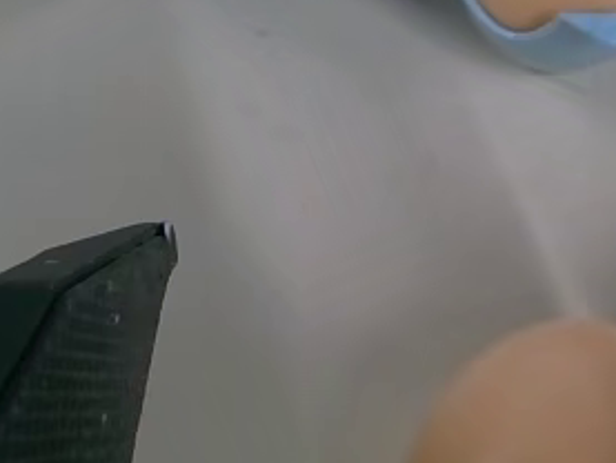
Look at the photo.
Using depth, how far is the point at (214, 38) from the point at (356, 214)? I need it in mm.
61
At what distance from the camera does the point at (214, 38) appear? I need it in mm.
205
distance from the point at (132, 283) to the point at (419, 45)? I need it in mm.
122
